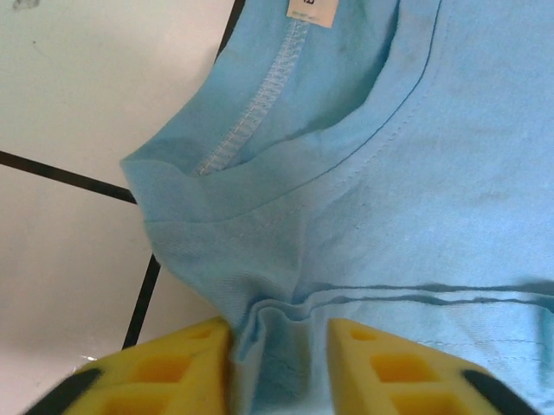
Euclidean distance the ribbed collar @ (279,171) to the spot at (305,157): 1.0 cm
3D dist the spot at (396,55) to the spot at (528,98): 6.0 cm
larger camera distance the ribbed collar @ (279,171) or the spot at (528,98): the spot at (528,98)
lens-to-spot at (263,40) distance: 11.8 cm
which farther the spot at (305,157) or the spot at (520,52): the spot at (520,52)
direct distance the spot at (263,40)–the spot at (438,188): 8.3 cm
